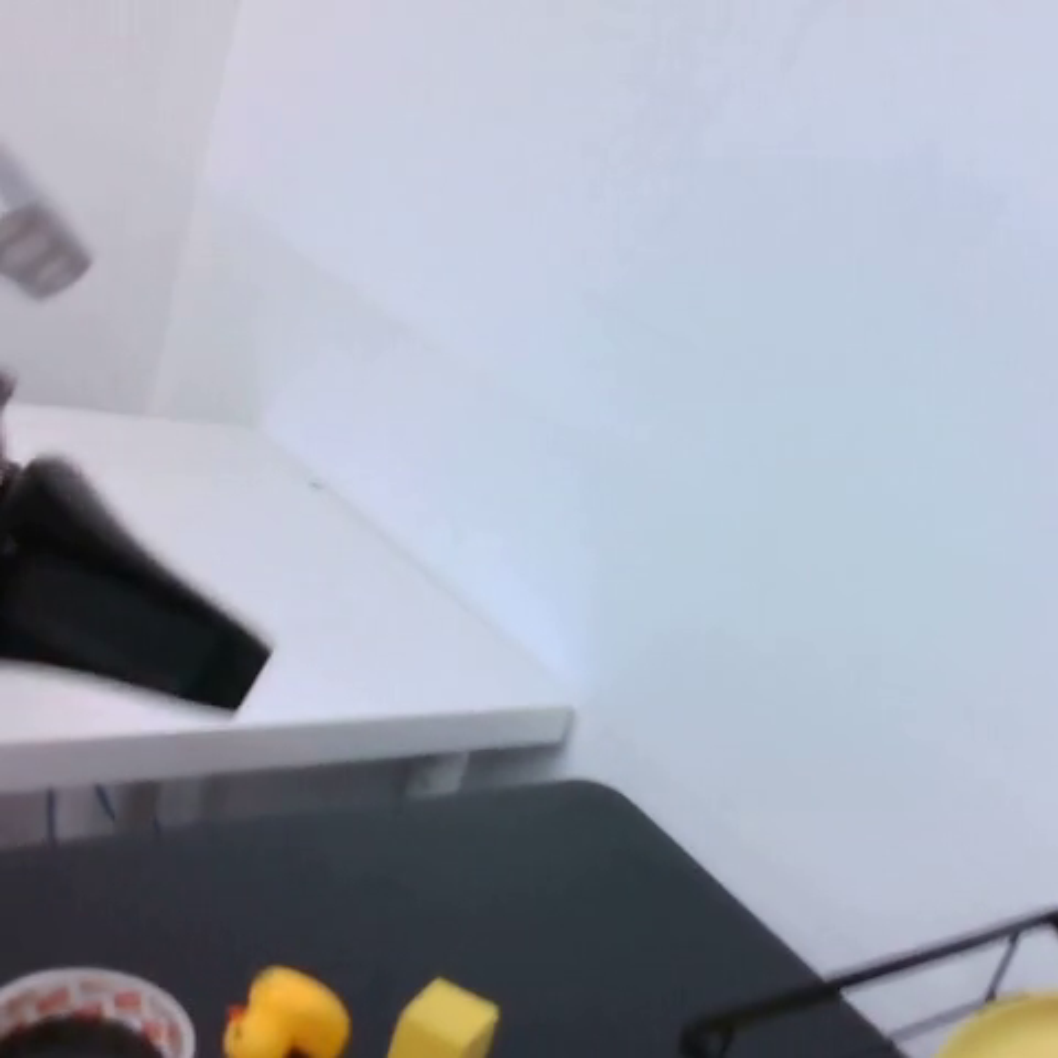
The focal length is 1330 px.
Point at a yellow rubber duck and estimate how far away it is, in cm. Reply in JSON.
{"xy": [292, 1015], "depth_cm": 59.5}
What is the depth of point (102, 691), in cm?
81.5
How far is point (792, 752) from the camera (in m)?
0.898
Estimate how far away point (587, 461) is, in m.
1.016
